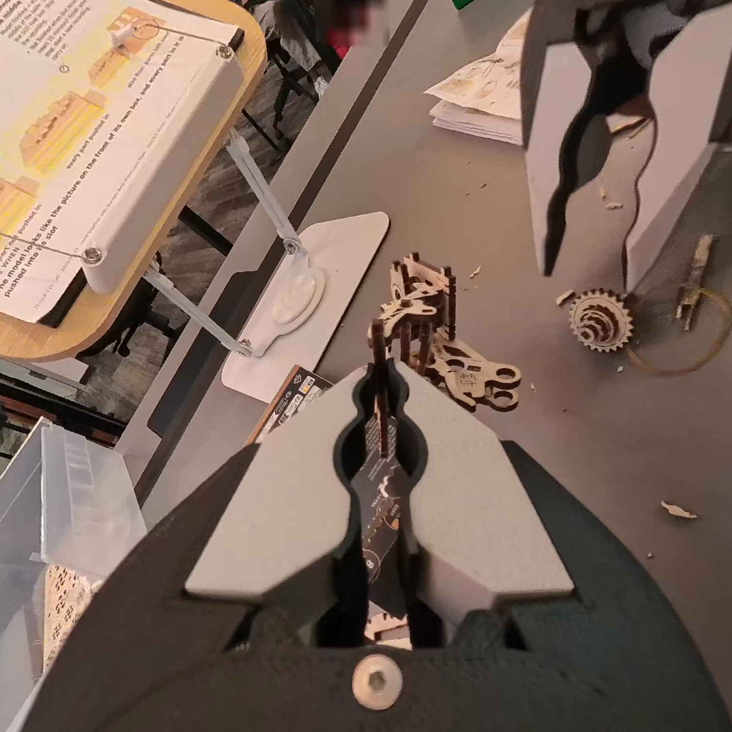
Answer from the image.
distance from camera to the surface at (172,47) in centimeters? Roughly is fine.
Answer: 35 centimeters
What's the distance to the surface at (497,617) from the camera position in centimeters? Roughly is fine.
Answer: 5 centimeters
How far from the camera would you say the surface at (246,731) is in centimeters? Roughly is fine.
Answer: 4 centimeters
